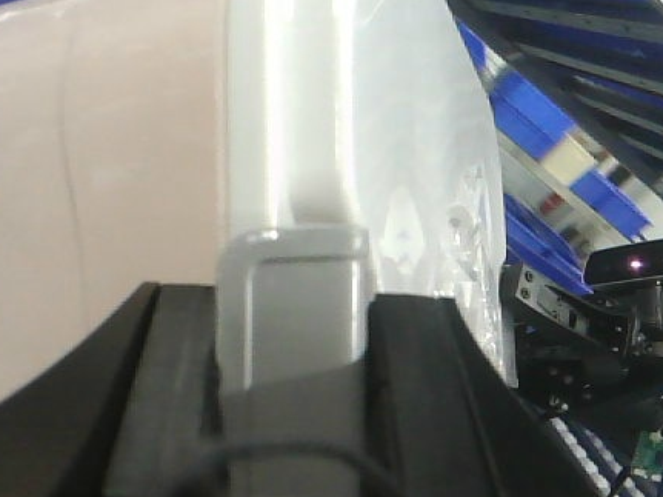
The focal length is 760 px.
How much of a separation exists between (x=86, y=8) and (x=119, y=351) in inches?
3.70

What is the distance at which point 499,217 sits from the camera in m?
0.269

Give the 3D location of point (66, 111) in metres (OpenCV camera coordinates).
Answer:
(-0.053, -0.027, 0.147)

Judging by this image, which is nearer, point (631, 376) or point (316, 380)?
point (316, 380)

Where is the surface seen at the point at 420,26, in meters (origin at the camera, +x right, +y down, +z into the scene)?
(0.021, -0.053, 0.179)

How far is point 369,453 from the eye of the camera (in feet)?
0.307

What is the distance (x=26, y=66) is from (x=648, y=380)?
0.390m

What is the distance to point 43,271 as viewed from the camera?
0.150 m

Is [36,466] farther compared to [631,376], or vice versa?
[631,376]

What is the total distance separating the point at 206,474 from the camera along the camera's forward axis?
0.089 m

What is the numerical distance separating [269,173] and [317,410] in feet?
0.106

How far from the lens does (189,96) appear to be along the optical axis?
136 mm

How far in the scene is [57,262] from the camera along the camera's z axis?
0.149 metres

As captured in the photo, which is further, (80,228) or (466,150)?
(466,150)

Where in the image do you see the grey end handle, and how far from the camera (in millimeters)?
[291, 313], 97 millimeters

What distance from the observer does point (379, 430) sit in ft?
0.292

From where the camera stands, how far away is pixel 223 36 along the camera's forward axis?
0.114 meters
